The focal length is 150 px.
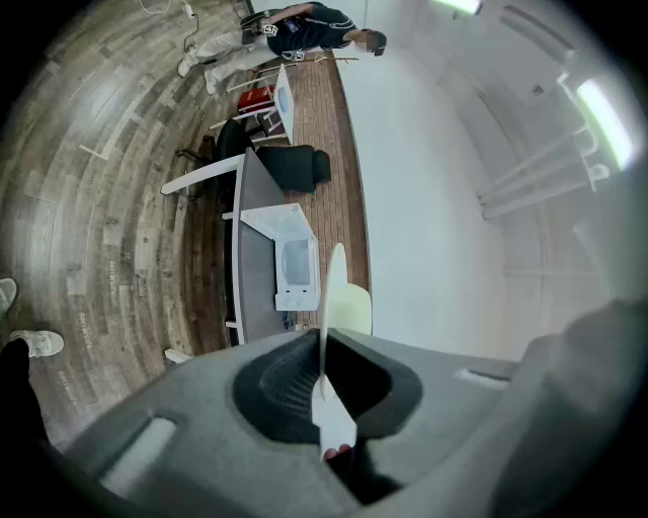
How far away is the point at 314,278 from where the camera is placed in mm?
908

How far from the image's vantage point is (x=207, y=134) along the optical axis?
41.07 inches

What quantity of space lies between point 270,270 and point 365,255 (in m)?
0.856

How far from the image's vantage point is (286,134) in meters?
1.341

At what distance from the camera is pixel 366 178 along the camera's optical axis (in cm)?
128.0

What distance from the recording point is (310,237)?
886 millimetres

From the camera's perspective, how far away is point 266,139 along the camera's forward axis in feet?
4.517

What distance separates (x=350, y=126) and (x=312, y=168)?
0.751 metres

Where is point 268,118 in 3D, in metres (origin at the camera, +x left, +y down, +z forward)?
(0.569, -1.425, 1.198)

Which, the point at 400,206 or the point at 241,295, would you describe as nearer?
the point at 241,295

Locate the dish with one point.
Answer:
(331,288)

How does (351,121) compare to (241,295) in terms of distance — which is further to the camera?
(351,121)

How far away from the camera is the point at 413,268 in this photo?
121.2 centimetres

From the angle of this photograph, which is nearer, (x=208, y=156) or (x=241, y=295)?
(x=241, y=295)

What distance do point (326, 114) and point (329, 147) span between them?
22.57 inches

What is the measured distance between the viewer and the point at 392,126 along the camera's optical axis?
1.299m

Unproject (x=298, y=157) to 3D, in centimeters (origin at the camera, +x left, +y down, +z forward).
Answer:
(25.1, -96.4, 130.7)

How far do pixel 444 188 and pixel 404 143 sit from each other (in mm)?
635
